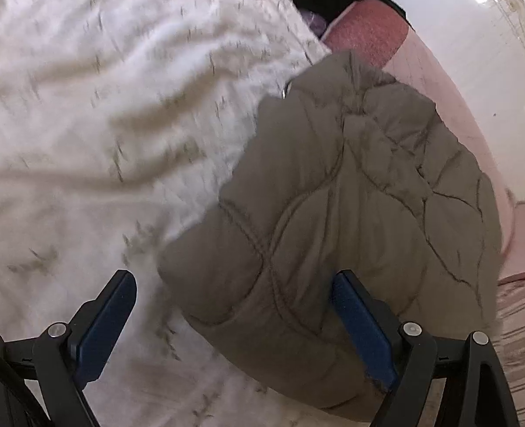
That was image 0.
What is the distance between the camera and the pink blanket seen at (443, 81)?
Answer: About 39.9 cm.
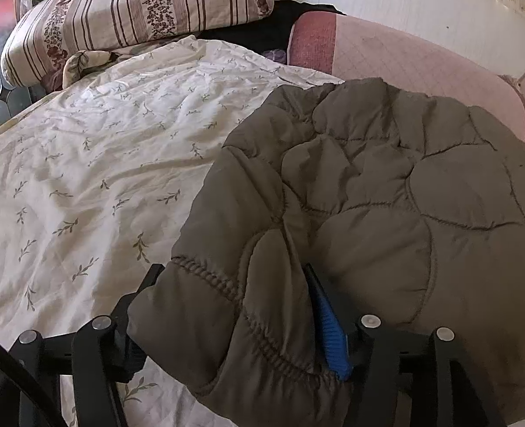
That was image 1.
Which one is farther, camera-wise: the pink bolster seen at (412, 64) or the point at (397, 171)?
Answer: The pink bolster seen at (412, 64).
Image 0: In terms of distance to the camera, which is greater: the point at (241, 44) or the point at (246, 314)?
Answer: The point at (241, 44).
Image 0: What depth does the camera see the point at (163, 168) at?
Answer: About 15.8 cm.
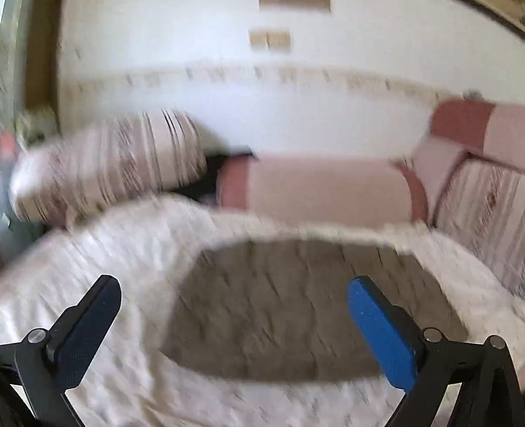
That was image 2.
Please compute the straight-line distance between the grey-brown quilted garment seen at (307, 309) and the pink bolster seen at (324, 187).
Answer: About 61.1 cm.
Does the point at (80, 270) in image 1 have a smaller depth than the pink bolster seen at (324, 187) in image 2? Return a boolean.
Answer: True
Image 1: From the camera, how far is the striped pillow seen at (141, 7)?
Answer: About 43.6 cm.
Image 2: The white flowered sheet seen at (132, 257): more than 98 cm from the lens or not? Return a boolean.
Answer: False
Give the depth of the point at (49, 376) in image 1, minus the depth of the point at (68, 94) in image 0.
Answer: -8.1 cm.
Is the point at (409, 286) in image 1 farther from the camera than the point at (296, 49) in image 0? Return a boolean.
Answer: False
